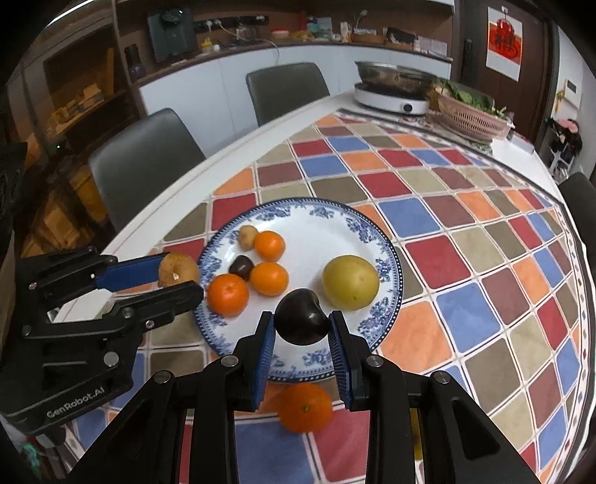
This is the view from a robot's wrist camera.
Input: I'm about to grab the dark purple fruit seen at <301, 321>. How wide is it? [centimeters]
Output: approximately 2.5 cm
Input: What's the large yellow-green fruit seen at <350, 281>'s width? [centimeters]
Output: approximately 4.6 cm
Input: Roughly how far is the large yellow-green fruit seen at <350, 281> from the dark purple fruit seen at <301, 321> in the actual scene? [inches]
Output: approximately 3.3 in
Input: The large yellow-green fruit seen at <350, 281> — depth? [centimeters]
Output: approximately 17.8 cm
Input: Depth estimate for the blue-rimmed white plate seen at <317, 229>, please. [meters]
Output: approximately 0.267 m
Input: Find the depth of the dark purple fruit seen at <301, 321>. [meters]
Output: approximately 0.104 m
